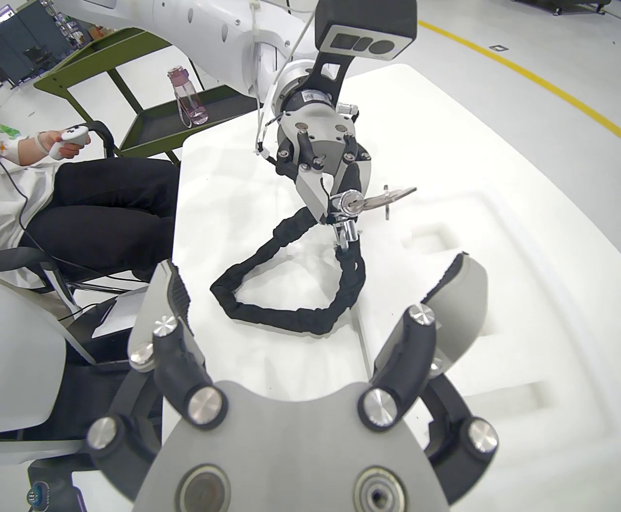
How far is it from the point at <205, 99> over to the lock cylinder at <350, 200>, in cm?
Approximately 114.0 centimeters.
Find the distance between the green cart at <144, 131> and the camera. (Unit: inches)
That's 38.4 inches.
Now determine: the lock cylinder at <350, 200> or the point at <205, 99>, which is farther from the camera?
That's the point at <205, 99>.
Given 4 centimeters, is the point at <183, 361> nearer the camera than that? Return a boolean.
False
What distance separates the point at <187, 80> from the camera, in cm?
84.8 centimeters, roughly.
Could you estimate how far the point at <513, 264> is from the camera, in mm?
Around 243 millimeters.
